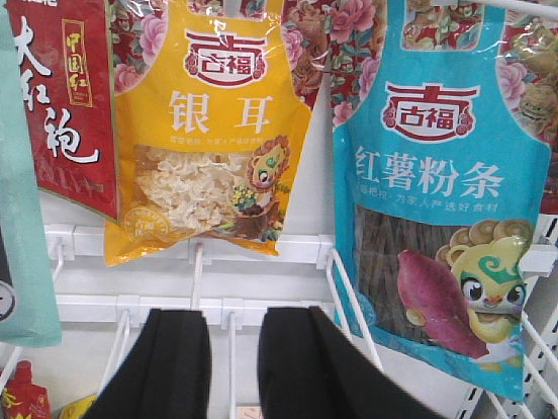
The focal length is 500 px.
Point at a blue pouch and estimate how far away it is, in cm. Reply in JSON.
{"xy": [440, 173], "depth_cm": 41.3}
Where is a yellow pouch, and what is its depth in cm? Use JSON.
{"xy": [212, 123], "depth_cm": 41.2}
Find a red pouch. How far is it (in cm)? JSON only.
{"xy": [60, 27], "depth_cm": 38.0}
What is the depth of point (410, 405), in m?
0.08
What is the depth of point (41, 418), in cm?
63.5
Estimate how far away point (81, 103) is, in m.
0.40
